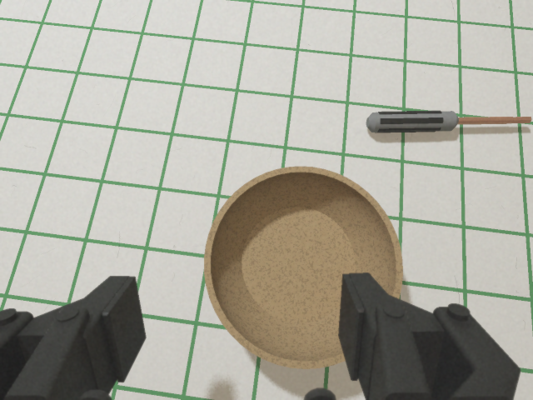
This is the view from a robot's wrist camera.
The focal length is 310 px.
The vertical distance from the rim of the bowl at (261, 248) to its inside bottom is 0.9 in.
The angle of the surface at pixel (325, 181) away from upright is 16 deg.
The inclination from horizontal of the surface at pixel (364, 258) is 52 deg.
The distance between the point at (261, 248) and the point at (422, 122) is 4.3 in.
